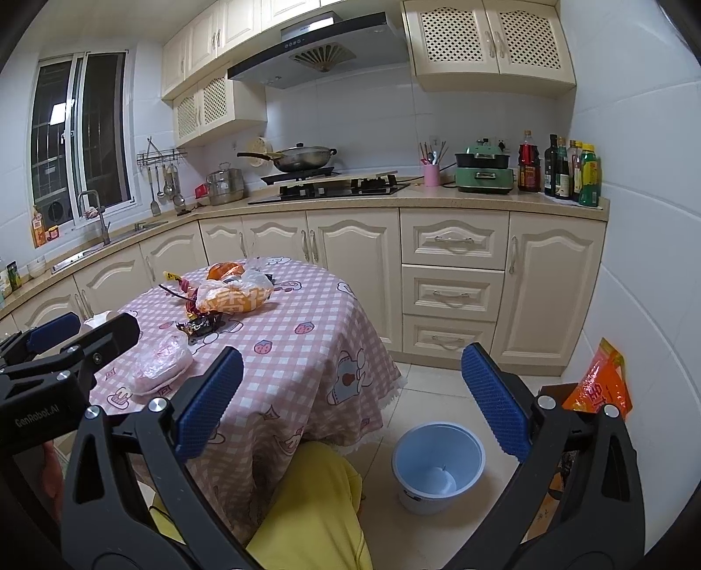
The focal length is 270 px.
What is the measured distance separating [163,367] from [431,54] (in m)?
1.341

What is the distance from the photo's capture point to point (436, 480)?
63.6 centimetres

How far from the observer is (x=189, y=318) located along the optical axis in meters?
0.422

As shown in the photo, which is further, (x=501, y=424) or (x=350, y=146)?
(x=350, y=146)

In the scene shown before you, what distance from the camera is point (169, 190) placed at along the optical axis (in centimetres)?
167.0

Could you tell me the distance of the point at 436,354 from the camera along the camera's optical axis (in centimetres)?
114.0

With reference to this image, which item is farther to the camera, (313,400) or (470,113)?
(470,113)

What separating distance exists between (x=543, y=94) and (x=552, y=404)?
154.5 cm

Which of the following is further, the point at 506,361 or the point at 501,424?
the point at 506,361

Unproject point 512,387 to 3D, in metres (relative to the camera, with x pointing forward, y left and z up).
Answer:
(0.075, -0.055, -0.041)

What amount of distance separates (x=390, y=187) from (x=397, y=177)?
249mm

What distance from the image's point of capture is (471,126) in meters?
1.172

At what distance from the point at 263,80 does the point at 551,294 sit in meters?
1.837

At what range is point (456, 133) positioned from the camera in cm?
121.8

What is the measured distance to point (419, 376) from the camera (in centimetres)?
115.3

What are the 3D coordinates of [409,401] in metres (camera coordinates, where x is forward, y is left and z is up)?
(1.026, -0.241, -0.553)

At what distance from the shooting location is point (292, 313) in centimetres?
41.8
